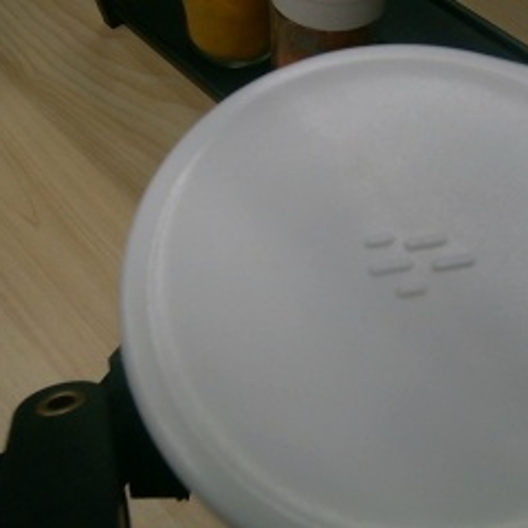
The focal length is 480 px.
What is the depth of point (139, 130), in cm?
31.8
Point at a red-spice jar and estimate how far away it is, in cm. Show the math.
Location: (317, 27)
Edges: (273, 34), (372, 34)
Span in the image = 372 - 273 = 99 px
Actual span: about 5.2 cm
Depth = focal length * actual span / span in the image = 480 * 5.2 / 99 = 25.2 cm
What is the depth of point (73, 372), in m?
0.249
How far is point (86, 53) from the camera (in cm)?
34.5
